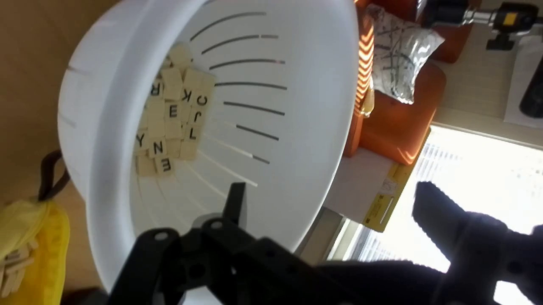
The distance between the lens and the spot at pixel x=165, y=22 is 11.3 cm.
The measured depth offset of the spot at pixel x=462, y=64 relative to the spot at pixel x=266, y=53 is 112.9 cm.
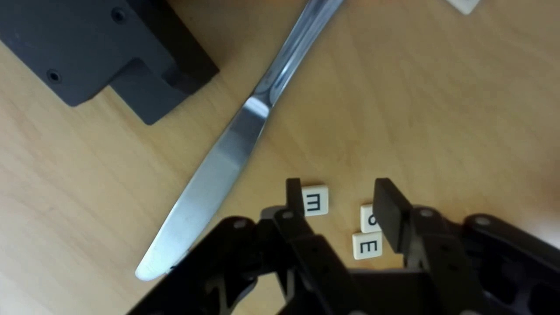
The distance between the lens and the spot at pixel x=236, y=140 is 17.3 cm.
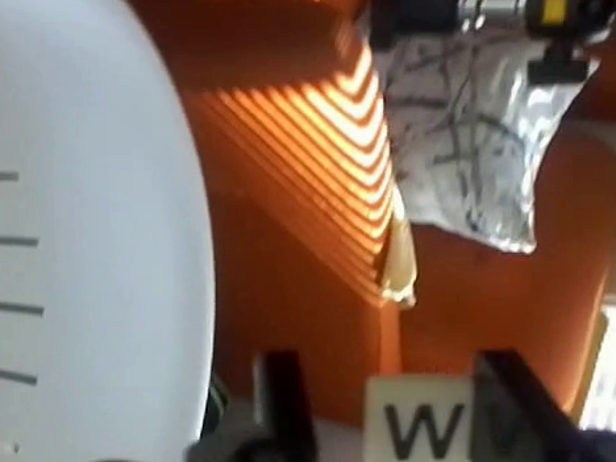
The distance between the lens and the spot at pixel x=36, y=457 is 38.3 cm.
